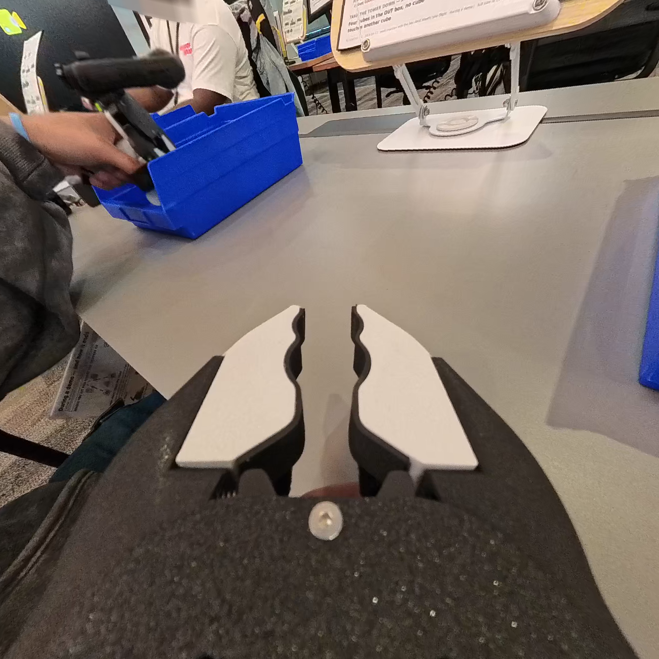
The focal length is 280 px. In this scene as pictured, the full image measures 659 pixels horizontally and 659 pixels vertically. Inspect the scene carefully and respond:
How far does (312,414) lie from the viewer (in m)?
0.18

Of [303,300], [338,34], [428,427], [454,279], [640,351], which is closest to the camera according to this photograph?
[428,427]

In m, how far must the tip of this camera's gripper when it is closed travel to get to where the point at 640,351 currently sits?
0.18

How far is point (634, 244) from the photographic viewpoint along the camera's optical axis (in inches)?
8.36

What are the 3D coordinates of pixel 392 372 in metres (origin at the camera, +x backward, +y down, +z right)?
(-0.088, 0.014, 0.020)

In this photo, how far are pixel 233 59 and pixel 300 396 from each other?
1.58 m

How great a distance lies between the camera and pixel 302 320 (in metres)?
0.12

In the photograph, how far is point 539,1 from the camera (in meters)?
0.27

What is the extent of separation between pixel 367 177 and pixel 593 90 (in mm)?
400

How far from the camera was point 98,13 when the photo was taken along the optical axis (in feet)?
8.83

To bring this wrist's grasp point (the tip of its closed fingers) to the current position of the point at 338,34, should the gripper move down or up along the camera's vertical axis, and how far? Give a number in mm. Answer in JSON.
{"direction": "up", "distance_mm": 408}

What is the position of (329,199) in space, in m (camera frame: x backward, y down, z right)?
(-0.390, -0.183, 0.000)

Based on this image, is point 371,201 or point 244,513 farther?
point 371,201

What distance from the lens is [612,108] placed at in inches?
14.98

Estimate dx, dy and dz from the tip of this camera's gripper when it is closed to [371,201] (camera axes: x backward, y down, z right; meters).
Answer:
(-0.214, -0.155, 0.055)

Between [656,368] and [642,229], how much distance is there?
0.16 meters

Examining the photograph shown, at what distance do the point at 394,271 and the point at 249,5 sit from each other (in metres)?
1.60

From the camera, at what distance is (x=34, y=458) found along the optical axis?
53.5 centimetres

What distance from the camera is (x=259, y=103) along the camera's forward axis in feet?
1.61

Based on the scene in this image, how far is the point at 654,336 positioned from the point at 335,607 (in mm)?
207

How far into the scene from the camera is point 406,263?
25.9 cm

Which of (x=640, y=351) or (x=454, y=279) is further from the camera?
(x=454, y=279)

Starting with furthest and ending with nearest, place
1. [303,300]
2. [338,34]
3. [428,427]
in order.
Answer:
1. [338,34]
2. [303,300]
3. [428,427]

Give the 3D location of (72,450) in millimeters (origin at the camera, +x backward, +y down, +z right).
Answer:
(-1078, 472, -1002)

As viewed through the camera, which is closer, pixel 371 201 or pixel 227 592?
pixel 227 592

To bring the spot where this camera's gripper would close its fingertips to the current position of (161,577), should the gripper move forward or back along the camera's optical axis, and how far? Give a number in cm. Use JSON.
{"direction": "back", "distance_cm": 10.1}

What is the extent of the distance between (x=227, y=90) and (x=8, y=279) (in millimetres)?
1247
